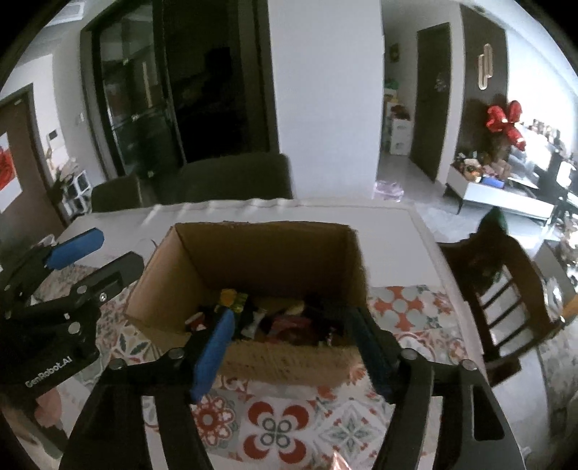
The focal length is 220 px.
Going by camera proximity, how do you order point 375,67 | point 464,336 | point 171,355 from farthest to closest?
point 375,67 > point 464,336 > point 171,355

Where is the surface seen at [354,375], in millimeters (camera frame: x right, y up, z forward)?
(82, -169, 256)

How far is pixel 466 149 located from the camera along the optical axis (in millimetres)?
1640

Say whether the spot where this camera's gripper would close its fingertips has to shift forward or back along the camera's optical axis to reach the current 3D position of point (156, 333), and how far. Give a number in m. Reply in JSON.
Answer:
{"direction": "forward", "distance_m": 0.042}

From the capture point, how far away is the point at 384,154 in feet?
9.784

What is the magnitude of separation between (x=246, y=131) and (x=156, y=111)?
71.1 cm

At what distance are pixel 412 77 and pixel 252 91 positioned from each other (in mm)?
2746

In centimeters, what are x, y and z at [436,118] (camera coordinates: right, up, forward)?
(176.9, 160.4, 197.0)

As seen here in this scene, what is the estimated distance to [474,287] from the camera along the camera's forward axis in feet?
1.454

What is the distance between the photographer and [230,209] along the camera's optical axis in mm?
580

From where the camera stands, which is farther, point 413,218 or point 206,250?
point 413,218

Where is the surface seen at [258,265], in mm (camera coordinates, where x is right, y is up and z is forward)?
(-47, -22, 302)

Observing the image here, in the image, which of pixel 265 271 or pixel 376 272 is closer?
pixel 265 271

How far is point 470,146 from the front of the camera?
1.595 m

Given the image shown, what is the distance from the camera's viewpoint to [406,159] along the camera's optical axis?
286.6 cm

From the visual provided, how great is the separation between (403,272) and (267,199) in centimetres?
39.5

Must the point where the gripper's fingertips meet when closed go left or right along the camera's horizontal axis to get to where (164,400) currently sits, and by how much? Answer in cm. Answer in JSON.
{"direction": "left", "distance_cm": 4.2}

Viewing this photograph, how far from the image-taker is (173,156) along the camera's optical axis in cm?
138.5

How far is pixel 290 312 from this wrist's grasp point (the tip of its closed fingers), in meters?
0.190

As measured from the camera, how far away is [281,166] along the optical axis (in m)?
0.596

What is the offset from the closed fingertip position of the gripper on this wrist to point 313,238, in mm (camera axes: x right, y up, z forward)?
(23, 49, 133)

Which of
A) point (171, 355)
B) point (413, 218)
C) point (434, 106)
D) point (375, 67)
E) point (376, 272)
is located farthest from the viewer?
point (434, 106)

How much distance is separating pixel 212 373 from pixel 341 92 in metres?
1.294

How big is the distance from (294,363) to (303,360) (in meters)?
0.015

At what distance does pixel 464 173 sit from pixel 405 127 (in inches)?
60.34

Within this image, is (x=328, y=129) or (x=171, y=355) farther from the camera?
(x=328, y=129)

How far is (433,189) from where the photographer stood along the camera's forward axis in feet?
7.039
